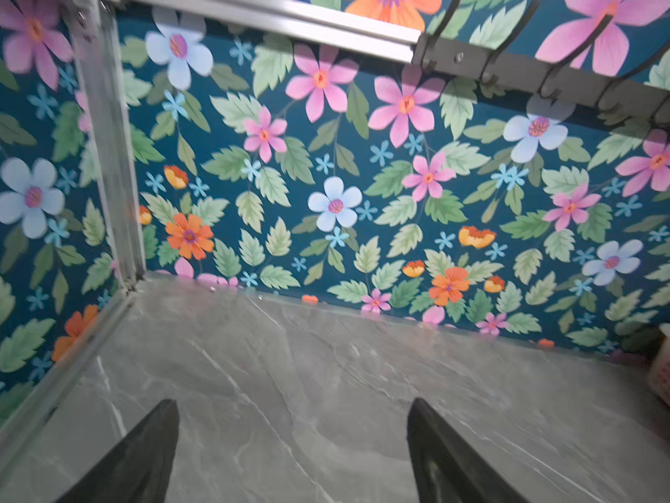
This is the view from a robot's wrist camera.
From the lens, the spot at (465, 248) is about 53.8 centimetres away.
The offset in depth of the spot at (627, 184) relative to the spot at (326, 91) is 10.9 centimetres.
The z-distance from the camera to the spot at (39, 218) is 29.7 centimetres.
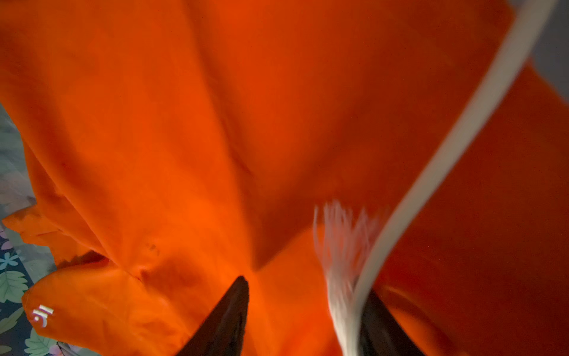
From the lens, the spot at (220, 50) is about 8.7 centimetres away.
The offset in depth of the spot at (199, 253) relative to the spot at (168, 46) is 2.7 centimetres.
The z-distance from the camera to the spot at (125, 62) is 10.9 centimetres.
